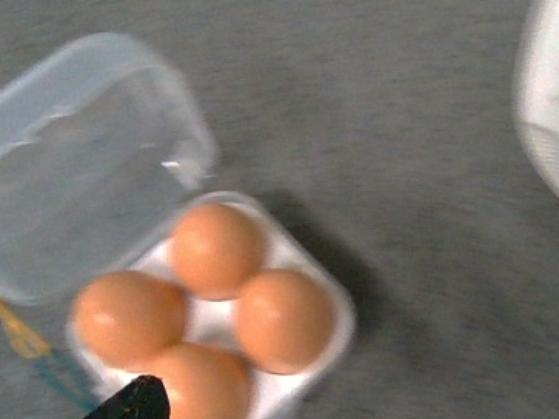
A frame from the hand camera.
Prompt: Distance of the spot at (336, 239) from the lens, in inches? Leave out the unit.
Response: 12.0

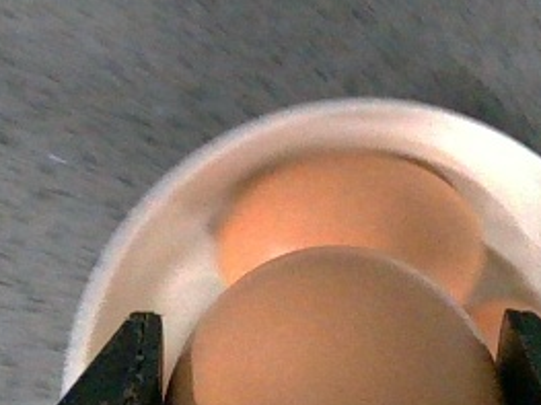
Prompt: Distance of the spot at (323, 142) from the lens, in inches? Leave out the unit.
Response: 6.4

